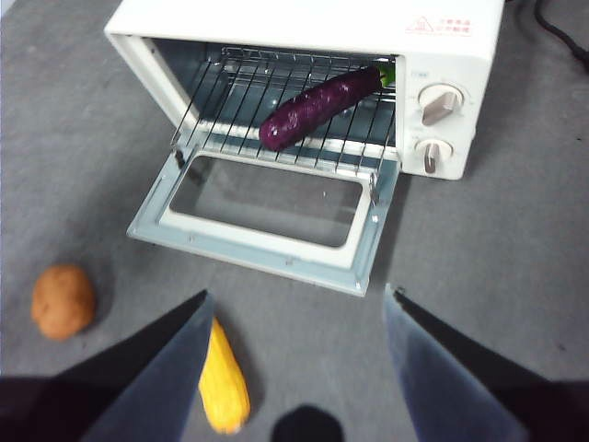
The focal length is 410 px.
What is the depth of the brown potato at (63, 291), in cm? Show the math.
Real size ≈ 8.6 cm
Edges: (63, 264), (63, 340)
Size in the image = 340 - 264 = 76 px
Distance = focal length * real size / size in the image = 410 * 8.6 / 76 = 46.4 cm
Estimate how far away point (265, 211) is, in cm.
52.2
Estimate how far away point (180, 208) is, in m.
0.55
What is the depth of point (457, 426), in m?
0.08
